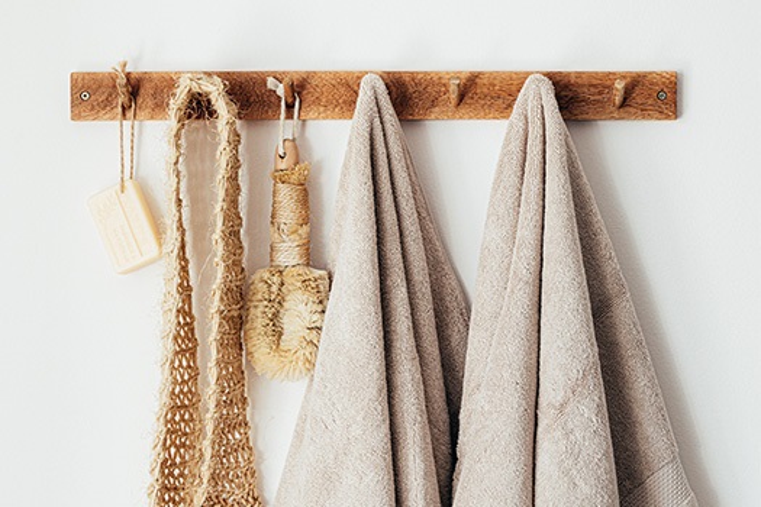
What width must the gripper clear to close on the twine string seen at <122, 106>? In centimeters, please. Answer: 1.4
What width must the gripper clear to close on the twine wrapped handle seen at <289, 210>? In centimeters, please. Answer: 3.4
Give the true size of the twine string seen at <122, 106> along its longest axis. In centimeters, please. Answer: 12.8
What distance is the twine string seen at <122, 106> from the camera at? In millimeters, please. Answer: 1328
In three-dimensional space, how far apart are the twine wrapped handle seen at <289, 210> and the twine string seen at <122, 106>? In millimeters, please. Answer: 200
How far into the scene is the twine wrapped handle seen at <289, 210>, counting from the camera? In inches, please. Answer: 51.2
